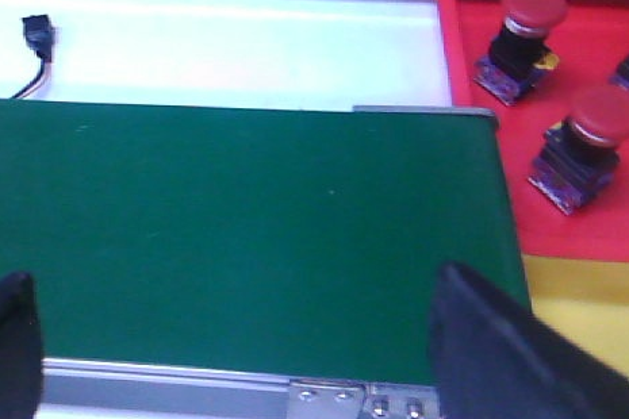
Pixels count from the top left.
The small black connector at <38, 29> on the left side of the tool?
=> Yes
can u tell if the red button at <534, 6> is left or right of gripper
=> right
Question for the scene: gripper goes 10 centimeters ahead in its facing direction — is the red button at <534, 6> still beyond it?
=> Yes
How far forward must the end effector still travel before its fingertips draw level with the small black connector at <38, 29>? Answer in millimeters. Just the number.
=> 397
